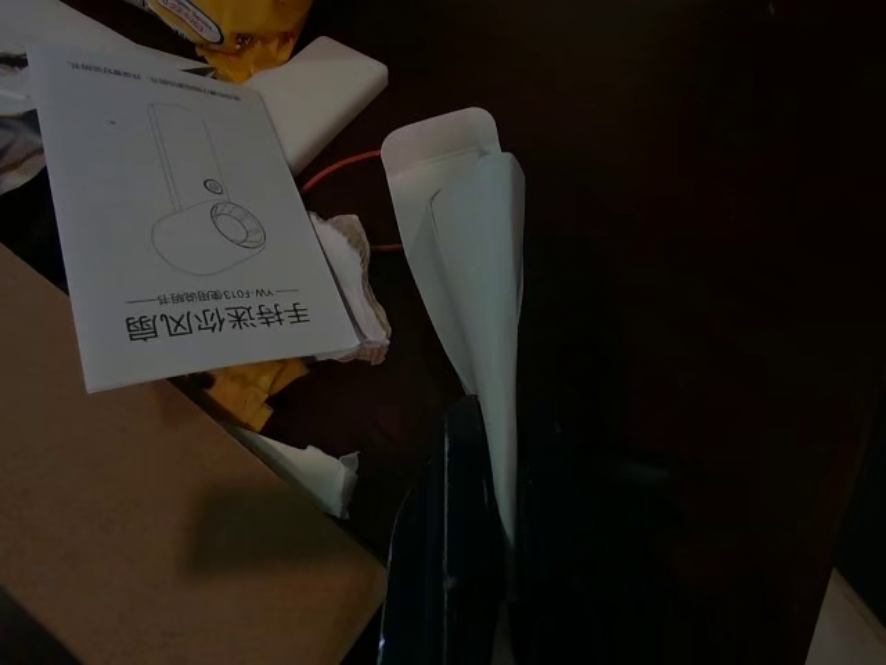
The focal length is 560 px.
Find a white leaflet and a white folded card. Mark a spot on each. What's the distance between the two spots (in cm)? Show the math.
White leaflet: pixel (194, 222), depth ≈ 12.4 cm
White folded card: pixel (471, 304), depth ≈ 9.7 cm
Difference in the image plane ≈ 6.3 cm
Depth difference = 12.4 − 9.7 = 2.7 cm
Total distance = √(difference in the image plane² + depth difference²) = √(6.3² + 2.7²) = 6.9 cm
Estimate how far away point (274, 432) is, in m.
0.120
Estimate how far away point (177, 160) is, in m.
0.133
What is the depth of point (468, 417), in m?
0.084
